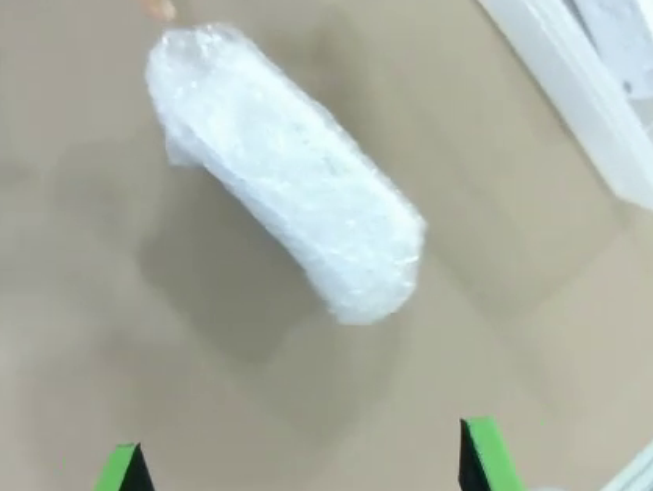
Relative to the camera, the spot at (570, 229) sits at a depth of 0.38 metres.
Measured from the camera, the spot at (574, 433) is 0.40 metres away.
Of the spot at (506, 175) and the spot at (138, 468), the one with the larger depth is the spot at (506, 175).
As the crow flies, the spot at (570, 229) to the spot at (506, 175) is 0.06 metres.
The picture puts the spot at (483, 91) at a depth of 0.36 metres.
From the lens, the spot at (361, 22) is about 0.34 metres away.
